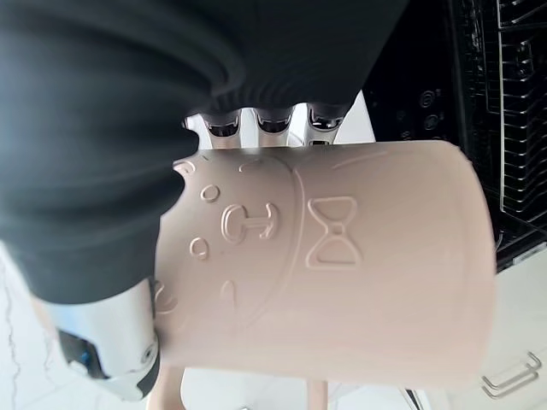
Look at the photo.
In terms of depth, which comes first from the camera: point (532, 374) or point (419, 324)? Point (419, 324)
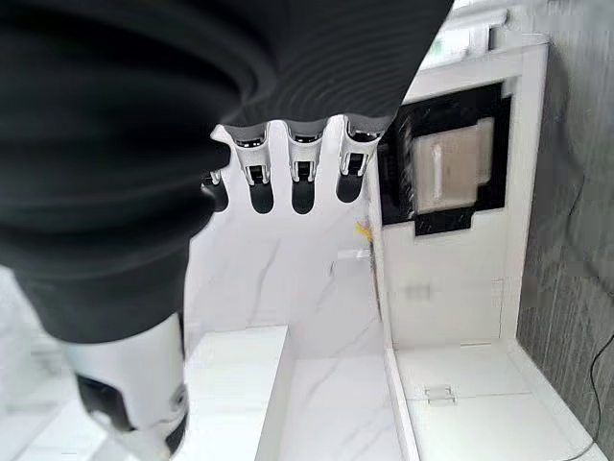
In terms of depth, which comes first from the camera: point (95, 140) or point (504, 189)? Point (95, 140)
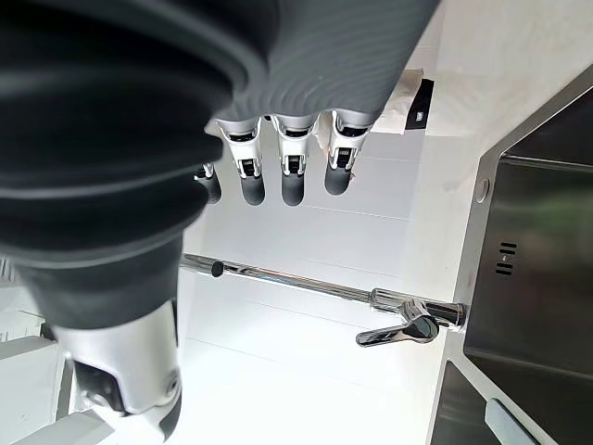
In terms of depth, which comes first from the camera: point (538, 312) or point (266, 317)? Point (538, 312)
